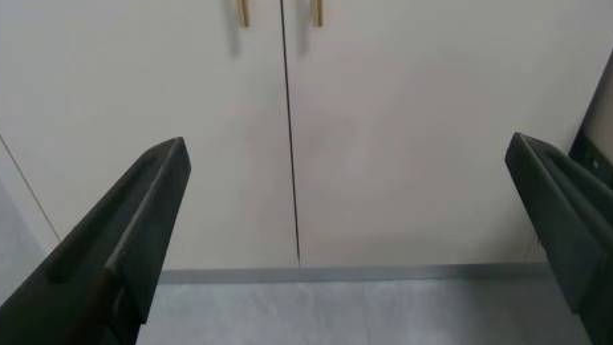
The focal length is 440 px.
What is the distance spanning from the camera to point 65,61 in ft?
1.717

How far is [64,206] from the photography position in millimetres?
673

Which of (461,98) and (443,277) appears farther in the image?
(443,277)

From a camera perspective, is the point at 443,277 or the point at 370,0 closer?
the point at 370,0

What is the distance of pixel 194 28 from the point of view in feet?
1.647

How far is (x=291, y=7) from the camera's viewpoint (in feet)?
1.600

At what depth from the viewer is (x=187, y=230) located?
2.351ft

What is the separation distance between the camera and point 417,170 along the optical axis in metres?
0.643

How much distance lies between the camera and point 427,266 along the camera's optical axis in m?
0.872

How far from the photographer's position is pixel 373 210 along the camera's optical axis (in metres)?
0.697

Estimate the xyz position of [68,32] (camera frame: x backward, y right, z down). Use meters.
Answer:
(-0.501, -0.277, -0.163)

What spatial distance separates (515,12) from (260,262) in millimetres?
556

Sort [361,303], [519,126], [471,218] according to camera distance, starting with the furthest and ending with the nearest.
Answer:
[361,303], [471,218], [519,126]

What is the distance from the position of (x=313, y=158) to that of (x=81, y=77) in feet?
1.048

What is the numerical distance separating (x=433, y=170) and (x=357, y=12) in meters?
0.270

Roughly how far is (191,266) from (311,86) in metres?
0.415

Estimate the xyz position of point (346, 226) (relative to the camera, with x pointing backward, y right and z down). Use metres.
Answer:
(-0.721, 0.068, 0.090)

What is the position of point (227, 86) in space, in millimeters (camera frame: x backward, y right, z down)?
(-552, -101, -109)

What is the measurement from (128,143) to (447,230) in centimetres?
52.3

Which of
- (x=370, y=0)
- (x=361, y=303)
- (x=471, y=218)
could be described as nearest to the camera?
(x=370, y=0)

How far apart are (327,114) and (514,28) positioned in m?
0.252

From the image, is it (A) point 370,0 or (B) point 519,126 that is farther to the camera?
(B) point 519,126

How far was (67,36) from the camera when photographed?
19.87 inches
